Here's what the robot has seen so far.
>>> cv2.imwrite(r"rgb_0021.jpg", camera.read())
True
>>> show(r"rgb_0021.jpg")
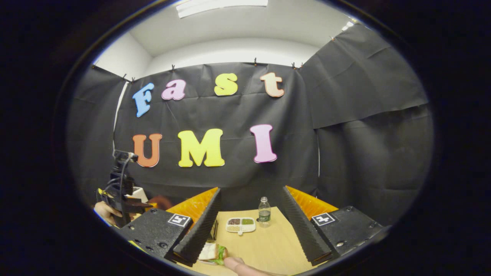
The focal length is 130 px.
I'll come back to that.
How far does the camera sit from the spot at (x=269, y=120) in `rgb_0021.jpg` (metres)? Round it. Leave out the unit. 0.94
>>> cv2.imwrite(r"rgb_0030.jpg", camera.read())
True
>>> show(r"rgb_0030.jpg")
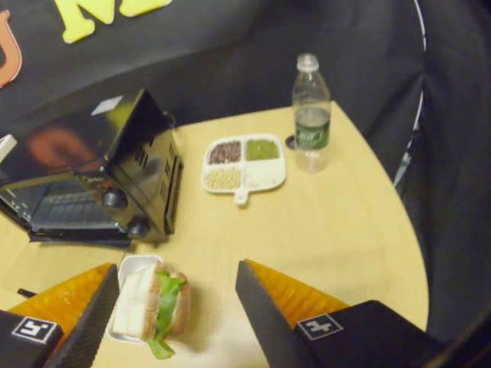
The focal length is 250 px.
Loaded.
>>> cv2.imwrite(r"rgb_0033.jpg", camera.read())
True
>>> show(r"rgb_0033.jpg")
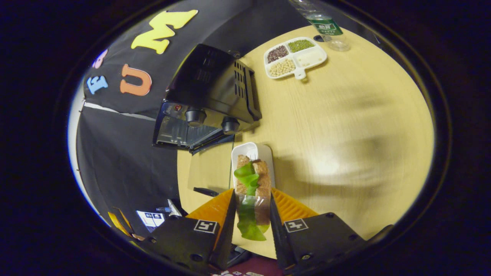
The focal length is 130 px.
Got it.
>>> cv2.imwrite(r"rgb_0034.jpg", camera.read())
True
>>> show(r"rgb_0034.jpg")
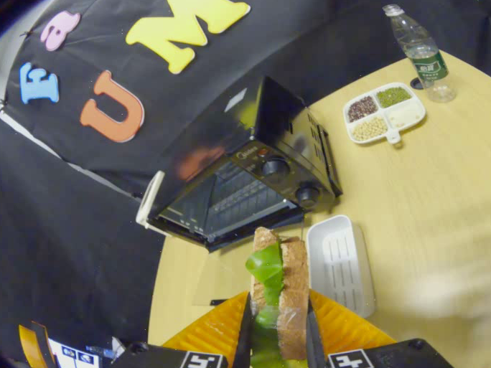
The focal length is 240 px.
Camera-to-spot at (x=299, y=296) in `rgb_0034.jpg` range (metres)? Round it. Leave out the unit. 0.11
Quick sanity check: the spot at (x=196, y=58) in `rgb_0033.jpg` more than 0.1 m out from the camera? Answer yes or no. Yes
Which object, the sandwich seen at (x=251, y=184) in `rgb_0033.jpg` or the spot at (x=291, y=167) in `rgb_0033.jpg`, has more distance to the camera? spot at (x=291, y=167) in `rgb_0033.jpg`
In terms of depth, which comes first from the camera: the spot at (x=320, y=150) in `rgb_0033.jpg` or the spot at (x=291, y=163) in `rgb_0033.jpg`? spot at (x=320, y=150) in `rgb_0033.jpg`
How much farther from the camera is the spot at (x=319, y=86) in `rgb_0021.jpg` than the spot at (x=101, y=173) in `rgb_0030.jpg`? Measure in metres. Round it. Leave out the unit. 0.54
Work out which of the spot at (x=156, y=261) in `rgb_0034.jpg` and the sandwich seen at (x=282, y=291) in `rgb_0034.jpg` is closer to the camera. sandwich seen at (x=282, y=291) in `rgb_0034.jpg`
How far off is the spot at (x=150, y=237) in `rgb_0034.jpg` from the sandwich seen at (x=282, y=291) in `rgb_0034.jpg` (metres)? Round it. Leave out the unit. 1.20
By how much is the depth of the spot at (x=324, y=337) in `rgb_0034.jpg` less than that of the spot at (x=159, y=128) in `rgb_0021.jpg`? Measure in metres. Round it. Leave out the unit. 0.75
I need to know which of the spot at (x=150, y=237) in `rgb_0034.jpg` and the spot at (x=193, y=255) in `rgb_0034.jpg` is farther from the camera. spot at (x=150, y=237) in `rgb_0034.jpg`
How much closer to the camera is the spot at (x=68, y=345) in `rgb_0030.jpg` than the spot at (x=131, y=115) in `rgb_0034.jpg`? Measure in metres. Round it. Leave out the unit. 0.74
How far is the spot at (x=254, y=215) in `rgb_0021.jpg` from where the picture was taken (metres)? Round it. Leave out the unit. 0.68
